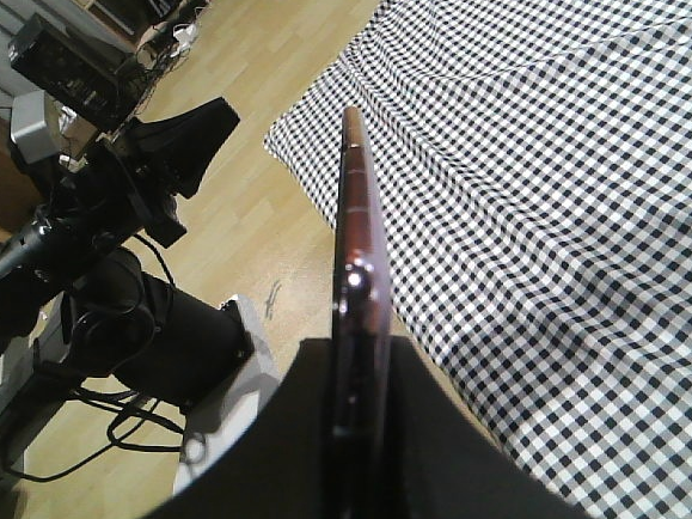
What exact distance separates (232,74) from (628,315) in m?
2.57

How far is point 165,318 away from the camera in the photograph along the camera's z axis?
0.51m

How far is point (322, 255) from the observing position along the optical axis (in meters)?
1.80

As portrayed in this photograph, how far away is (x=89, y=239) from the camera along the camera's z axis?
1.446ft

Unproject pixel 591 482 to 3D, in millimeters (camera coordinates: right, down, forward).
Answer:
(212, 193, 520)

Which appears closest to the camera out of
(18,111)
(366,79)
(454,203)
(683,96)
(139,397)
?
(18,111)

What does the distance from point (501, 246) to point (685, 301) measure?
0.23 meters

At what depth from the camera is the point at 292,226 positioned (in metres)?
1.96

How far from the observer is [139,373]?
0.52m

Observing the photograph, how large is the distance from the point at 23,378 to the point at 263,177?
1.77 meters

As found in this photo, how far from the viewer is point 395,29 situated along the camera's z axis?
3.993 ft

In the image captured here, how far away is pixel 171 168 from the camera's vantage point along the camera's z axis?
0.44 meters

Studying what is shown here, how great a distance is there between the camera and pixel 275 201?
2093 millimetres

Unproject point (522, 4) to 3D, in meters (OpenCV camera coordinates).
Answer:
(0.306, -0.441, 1.004)

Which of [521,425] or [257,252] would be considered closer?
[521,425]

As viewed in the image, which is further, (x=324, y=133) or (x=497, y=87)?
(x=324, y=133)

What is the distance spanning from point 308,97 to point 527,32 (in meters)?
0.51

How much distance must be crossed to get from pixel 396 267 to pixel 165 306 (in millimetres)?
446

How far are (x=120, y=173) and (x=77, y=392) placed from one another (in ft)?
0.70

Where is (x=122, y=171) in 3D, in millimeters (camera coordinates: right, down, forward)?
(-159, -63, 425)

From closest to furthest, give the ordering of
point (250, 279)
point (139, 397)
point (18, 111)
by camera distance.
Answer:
point (18, 111) < point (139, 397) < point (250, 279)

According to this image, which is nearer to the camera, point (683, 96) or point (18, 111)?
point (18, 111)

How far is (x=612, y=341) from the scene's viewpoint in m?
0.64
